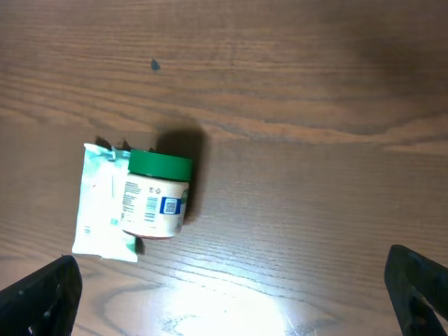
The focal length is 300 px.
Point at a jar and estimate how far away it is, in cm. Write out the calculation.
Position in the image: (159, 176)
Edges: (148, 237), (161, 154)
Size in the image = √((161 − 148)² + (237 − 154)²) = 84 px
Physical size ≈ 8.2 cm
Distance from the camera = focal length × physical size / size in the image = 300 × 8.2 / 84 = 29.3 cm
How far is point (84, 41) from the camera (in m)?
0.39
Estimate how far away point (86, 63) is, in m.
0.39
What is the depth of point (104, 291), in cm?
37.0
